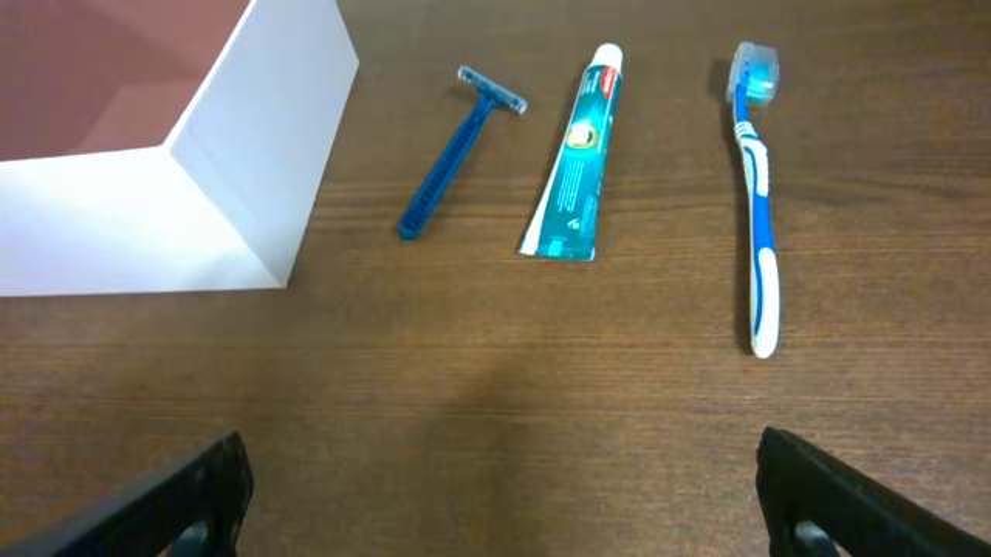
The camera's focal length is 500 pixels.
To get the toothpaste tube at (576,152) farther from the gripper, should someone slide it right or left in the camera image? right
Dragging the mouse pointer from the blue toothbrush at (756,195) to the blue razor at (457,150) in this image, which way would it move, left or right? left
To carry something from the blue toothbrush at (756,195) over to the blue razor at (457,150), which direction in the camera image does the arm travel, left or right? left
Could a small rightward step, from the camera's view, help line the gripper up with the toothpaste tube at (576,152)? yes
